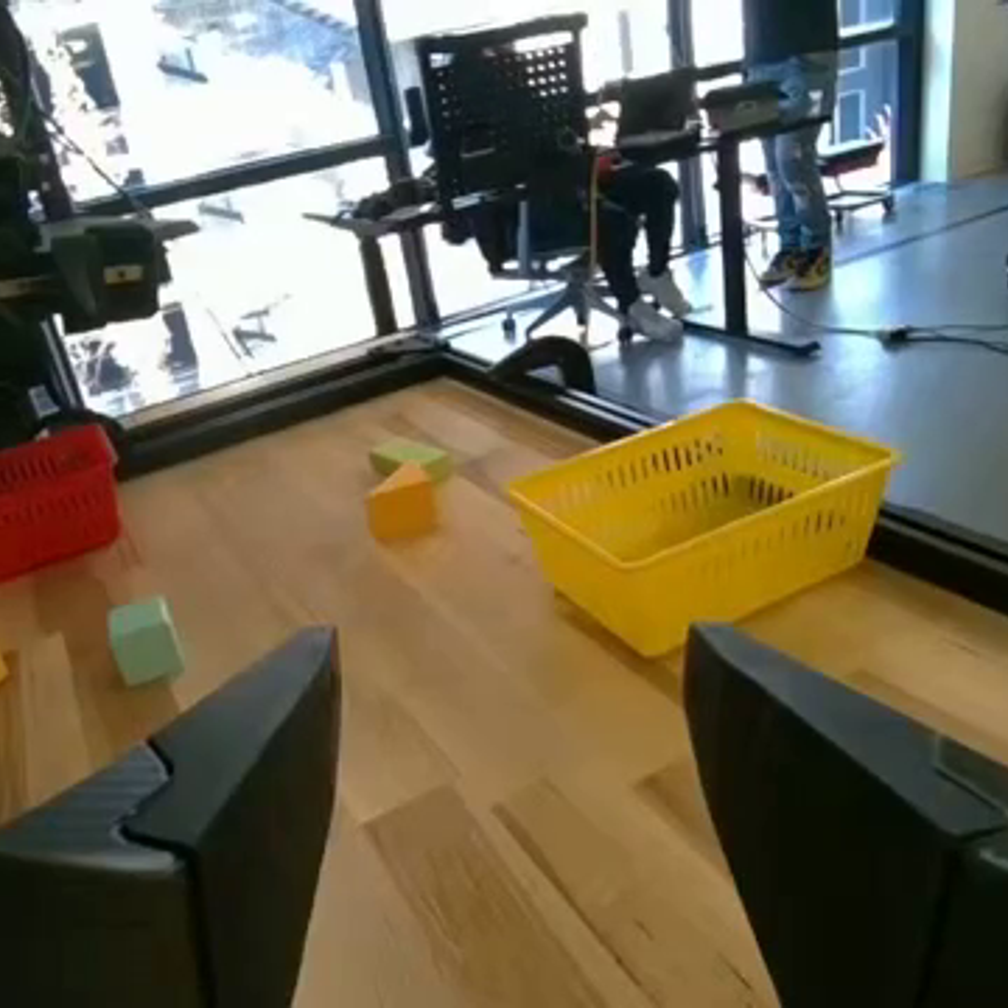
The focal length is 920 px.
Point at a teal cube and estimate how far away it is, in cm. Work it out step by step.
Position in the image: (144, 634)
Edges: (134, 602), (153, 678)
Apparent span = sqrt((153 - 134)^2 + (678 - 602)^2) = 78 px
True span ≈ 4.0 cm
Distance from the camera = focal length * true span / apparent span = 920 * 4.0 / 78 = 47.2 cm
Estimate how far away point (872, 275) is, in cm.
376.6
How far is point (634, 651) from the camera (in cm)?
41.7
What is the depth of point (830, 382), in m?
2.95
